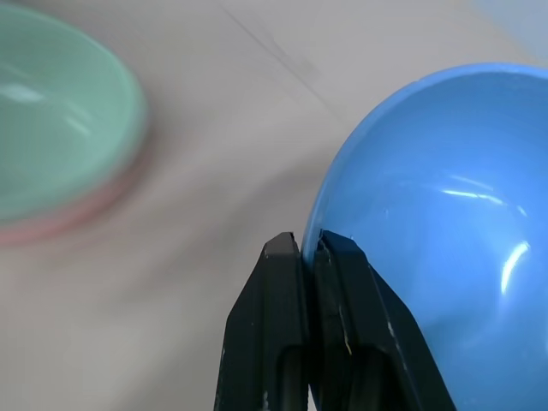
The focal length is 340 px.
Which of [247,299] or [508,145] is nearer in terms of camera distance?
[247,299]

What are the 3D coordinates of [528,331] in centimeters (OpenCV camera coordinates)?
(10.8, 5.3, 14.0)

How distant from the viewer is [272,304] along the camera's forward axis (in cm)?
6.6

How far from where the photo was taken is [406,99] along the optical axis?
89 mm

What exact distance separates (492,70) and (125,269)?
19.8cm

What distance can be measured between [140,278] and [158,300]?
0.055 ft

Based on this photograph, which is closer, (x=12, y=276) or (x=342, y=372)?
(x=342, y=372)

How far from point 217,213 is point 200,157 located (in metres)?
0.046

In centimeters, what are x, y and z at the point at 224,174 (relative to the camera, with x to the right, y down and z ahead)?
(-3.4, -2.3, 25.5)

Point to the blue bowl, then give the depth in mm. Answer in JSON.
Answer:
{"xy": [445, 215], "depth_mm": 138}

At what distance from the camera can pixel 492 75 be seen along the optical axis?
0.097m

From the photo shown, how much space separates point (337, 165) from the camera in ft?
0.282

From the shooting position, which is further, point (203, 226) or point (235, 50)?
point (235, 50)

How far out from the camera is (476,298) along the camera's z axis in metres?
0.141

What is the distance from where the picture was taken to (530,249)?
0.144 m

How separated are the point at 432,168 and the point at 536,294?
0.237ft

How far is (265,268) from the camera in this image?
73 mm

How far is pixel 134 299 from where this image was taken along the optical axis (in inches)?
7.66
